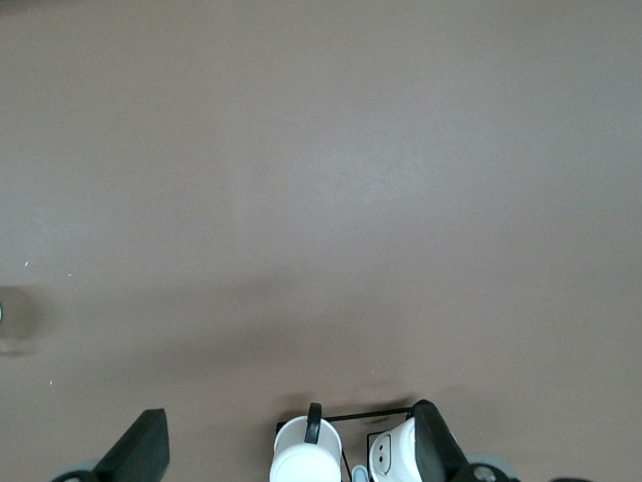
Query: Along the tool's pointing axis, how far past the tip is the cup at pixel (306,465)?
Result: About 31.3 cm
Query: Given the wrist camera frame, should the end effector be moved up or down to point directly at the cup at pixel (306,465)?
Result: Down
